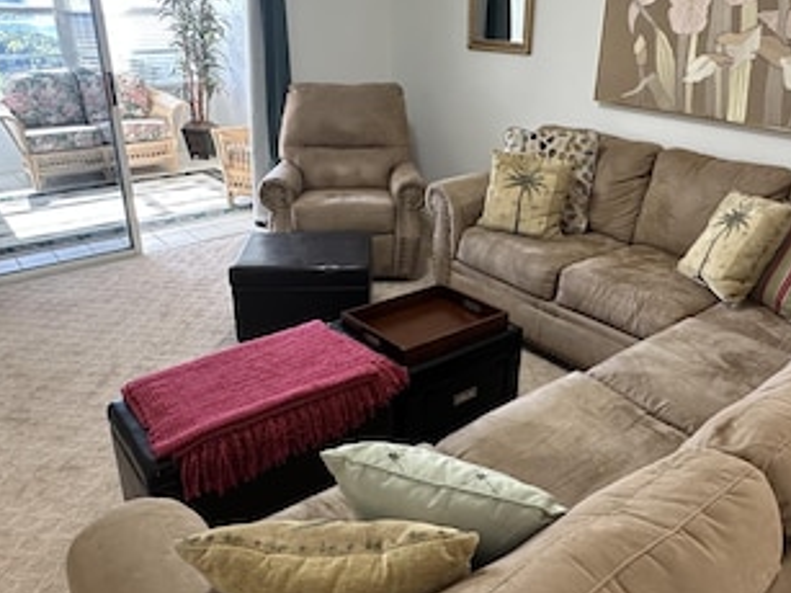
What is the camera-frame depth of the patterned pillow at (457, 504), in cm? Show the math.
Edges: (322, 453), (533, 536)
Actual size across the view: about 35.4 cm
Size in pixels = sqrt((533 - 322)^2 + (536 - 453)^2) = 227 px
Focal length: about 660 px
Distance from the camera = focal length * actual size / size in pixels = 660 * 35.4 / 227 = 102.9 cm
